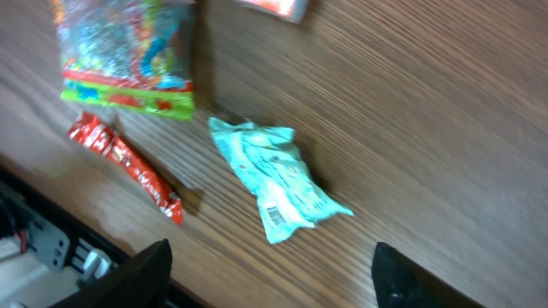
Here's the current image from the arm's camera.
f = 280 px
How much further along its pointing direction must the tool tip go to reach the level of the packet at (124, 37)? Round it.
7 inches
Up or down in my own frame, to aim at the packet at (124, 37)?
up
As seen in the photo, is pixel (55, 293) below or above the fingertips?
below
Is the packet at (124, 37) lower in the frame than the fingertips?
no
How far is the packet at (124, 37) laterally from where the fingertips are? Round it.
5 inches to the left
